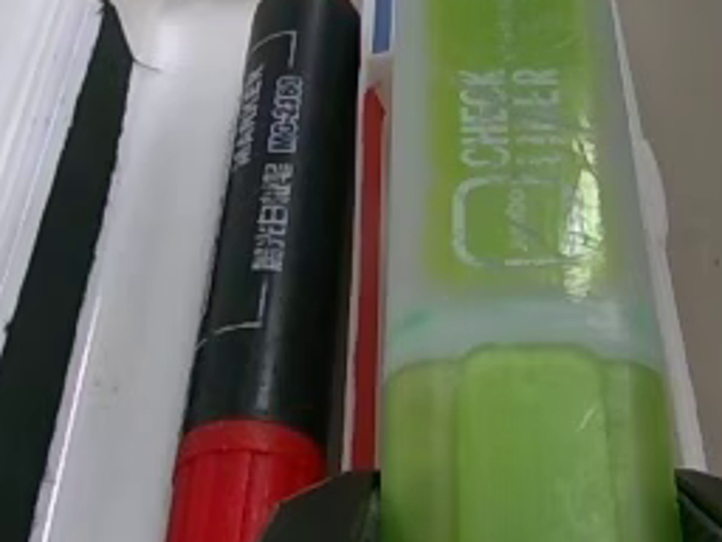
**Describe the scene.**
A green highlighter is seen close up at the gripper, with dark fingertips at the bottom edge. Beside it, a black-bodied marker with a red cap lies in a white tray or box. A black strip runs along the left, and a plain greyish surface shows on the right.

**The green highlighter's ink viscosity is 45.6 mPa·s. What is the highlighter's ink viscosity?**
The highlighter's ink viscosity is 45.6 mPa·s.

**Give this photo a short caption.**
A green highlighter is held above a tray containing a black marker with a red cap.

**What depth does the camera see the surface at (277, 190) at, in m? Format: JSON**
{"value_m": 0.144}

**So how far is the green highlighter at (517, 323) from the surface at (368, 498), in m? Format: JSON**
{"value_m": 0.022}

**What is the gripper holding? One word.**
Highlighter

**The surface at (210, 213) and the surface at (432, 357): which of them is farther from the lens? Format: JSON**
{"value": "surface at (210, 213)"}

